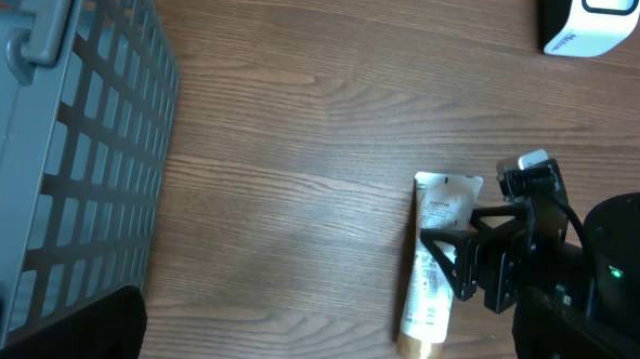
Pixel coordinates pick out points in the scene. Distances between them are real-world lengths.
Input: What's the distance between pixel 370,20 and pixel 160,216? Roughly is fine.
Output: about 0.36 metres
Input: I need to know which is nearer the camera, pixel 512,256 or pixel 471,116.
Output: pixel 512,256
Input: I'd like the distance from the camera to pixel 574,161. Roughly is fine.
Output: about 0.45 metres
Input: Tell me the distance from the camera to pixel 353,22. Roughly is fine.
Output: about 0.45 metres
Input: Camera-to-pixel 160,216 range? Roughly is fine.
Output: about 0.40 metres
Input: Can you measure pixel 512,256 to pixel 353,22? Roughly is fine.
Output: about 0.34 metres
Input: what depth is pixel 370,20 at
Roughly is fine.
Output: about 0.46 metres
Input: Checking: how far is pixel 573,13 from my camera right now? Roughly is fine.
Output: about 0.41 metres
